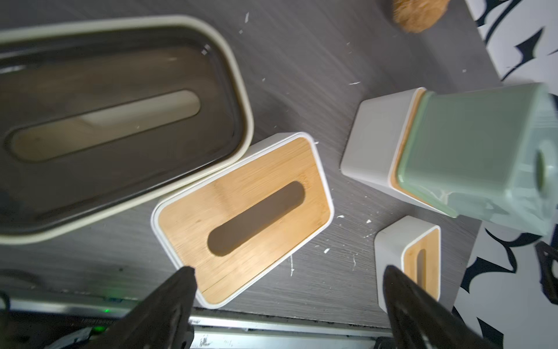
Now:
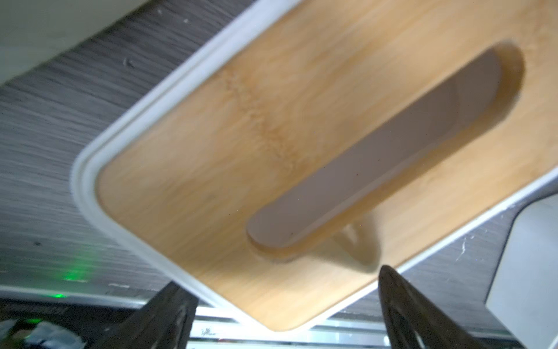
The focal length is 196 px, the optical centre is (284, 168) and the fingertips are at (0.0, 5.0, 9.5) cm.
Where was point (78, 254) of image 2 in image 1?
[141, 276]
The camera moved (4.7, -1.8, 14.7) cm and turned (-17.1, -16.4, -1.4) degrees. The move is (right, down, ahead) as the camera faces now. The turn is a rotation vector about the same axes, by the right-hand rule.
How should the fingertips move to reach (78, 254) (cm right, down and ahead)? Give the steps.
In image 1: (141, 276)
Lens distortion: small
Corrected for the turn = (141, 276) rotated by (17.1, 16.4, 1.4) degrees = (221, 197)
Parallax in x = 221 − 78 = 143 px
Pixels from centre = 221 − 284 = -63 px
Depth = (focal length × move right − pixels from centre × move ahead) / parallax = (196 × 4.7 − (-63) × 14.7) / 143 = (921.2 − (-926.1)) / 143 = 1847.3 / 143 = 12.9 cm
Right of the camera ≈ -13.7 cm
Down from the camera ≈ 5.3 cm
From the fingertips = (right, down, depth) − fingertips = (-13.7, 5.3, 12.9) − (0.0, 5.0, 9.5) = (-13.7, 0.3, 3.4) cm
Is that point where the fingertips would close? no
